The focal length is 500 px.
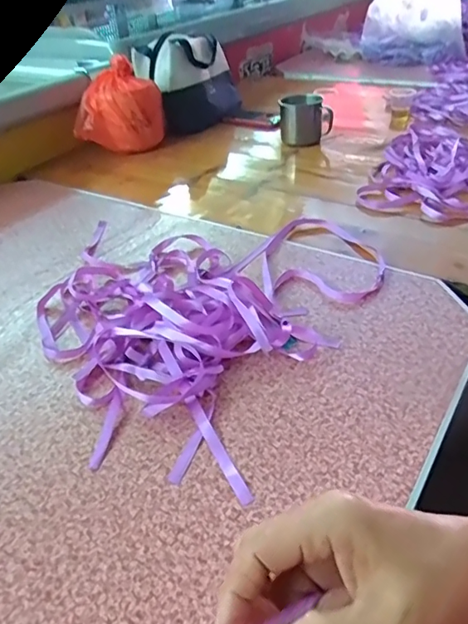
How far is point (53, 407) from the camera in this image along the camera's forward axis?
455 mm

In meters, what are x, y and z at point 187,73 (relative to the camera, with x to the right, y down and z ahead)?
(-0.094, -0.487, 1.021)

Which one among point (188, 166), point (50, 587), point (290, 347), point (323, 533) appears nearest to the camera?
point (323, 533)

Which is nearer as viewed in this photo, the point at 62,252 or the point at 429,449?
the point at 429,449

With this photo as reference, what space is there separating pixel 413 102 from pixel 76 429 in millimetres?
965

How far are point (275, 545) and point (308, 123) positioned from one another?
0.843 meters

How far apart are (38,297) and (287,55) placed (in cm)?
143.7

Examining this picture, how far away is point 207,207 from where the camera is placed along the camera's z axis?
0.784 metres

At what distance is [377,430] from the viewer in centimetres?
41.0

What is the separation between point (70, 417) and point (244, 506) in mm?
179

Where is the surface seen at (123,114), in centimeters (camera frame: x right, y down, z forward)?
(-20.3, -36.2, 91.6)

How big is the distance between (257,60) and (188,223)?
1019 mm

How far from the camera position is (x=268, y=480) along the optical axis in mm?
381

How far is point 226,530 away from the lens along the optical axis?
351mm

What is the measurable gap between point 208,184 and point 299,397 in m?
0.493

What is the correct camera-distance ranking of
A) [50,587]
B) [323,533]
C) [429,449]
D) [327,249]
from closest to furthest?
[323,533], [50,587], [429,449], [327,249]

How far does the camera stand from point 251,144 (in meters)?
1.016

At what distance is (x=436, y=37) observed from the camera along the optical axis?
4.636 ft

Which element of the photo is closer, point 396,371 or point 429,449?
point 429,449

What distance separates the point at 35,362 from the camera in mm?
507

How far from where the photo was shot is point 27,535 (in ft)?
1.173

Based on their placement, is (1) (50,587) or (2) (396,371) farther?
(2) (396,371)

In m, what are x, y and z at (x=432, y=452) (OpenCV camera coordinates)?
(0.154, 0.109, 0.388)
